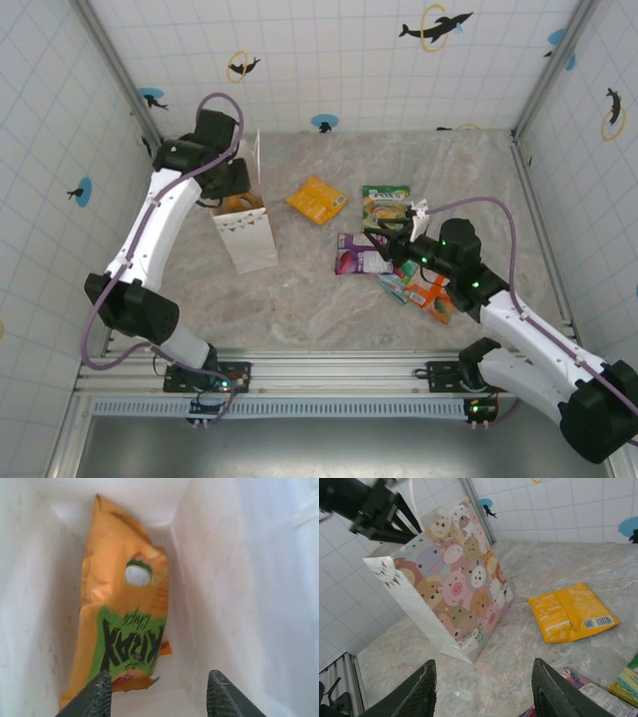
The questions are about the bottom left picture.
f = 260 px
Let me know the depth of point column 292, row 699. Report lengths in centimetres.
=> 36.1
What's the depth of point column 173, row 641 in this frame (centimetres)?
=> 33.7
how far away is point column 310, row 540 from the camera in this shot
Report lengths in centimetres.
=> 37.0
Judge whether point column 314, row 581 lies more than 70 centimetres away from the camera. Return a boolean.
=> false
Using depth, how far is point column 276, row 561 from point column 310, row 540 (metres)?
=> 0.060
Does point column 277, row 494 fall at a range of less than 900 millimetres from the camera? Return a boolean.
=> true
